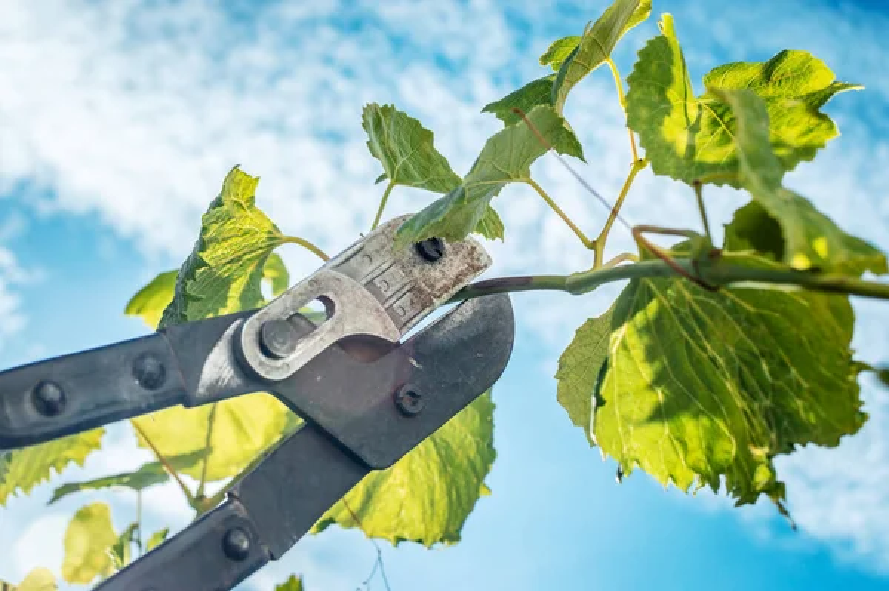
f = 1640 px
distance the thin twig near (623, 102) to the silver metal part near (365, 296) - 11.5 cm
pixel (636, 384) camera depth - 53.3 cm
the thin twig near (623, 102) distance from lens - 57.8 cm
